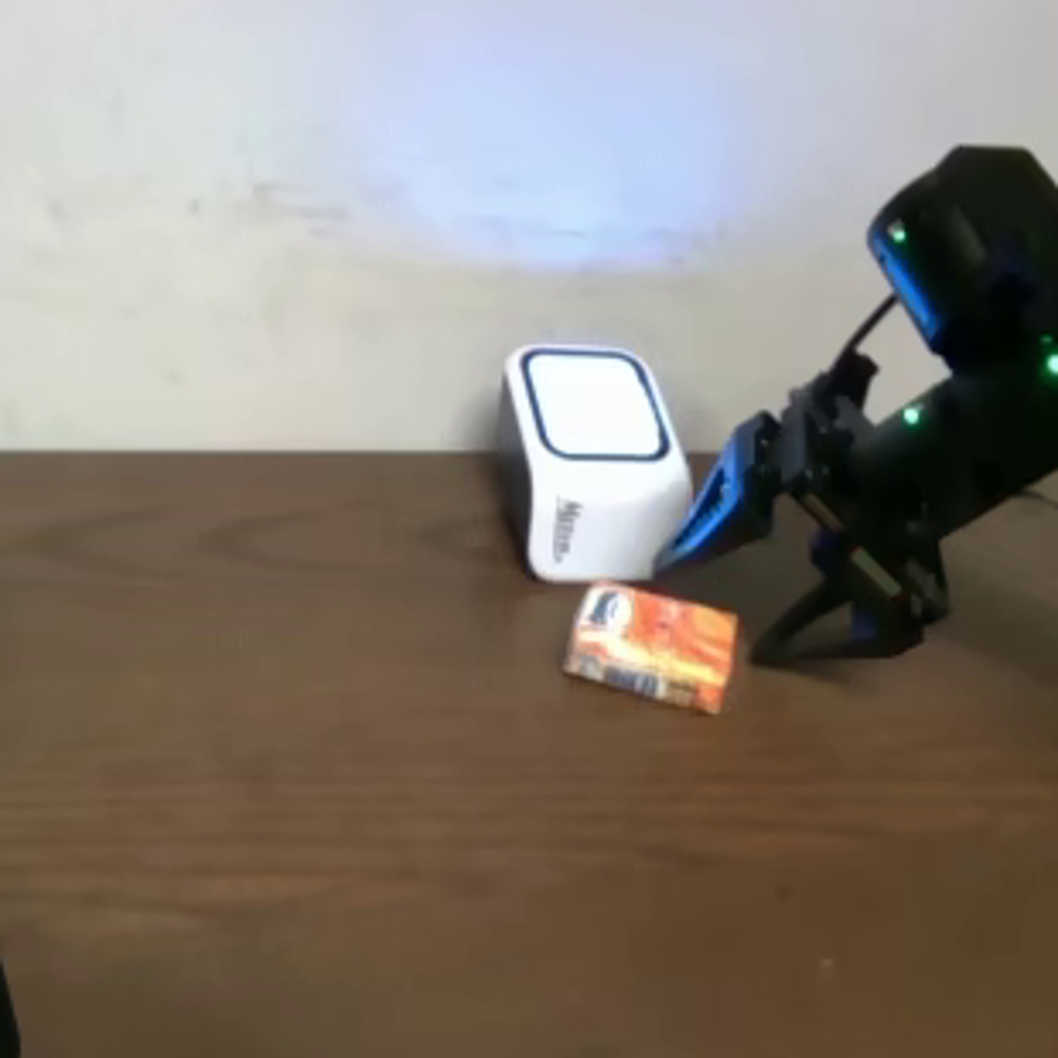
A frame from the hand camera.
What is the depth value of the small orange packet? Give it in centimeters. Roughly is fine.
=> The depth is 53 cm.
